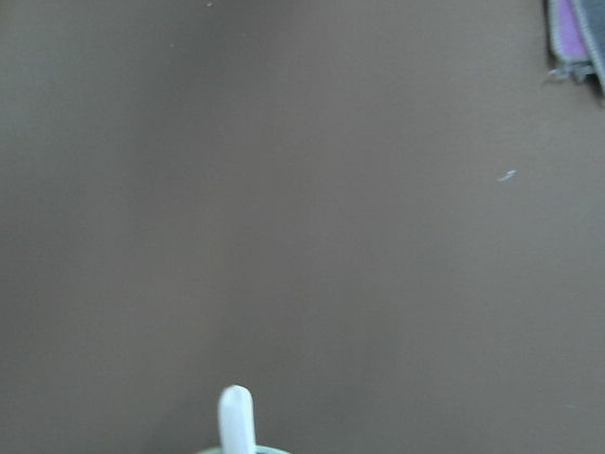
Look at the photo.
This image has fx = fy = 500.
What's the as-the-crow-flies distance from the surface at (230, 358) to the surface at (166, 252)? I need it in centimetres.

8.8 cm

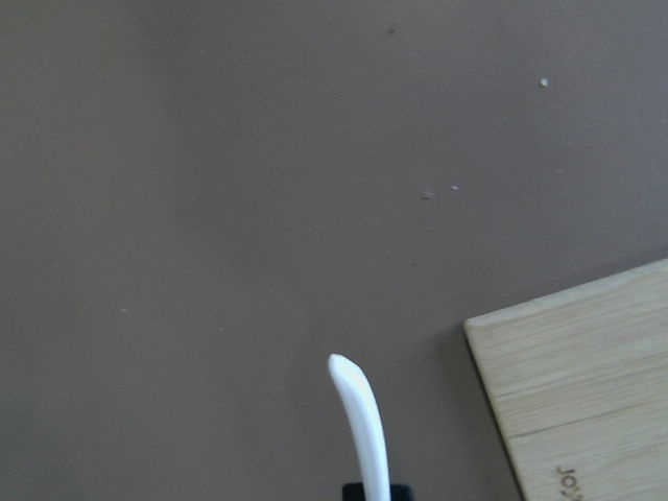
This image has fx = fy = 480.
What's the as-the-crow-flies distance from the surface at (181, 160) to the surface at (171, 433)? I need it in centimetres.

17.6 cm

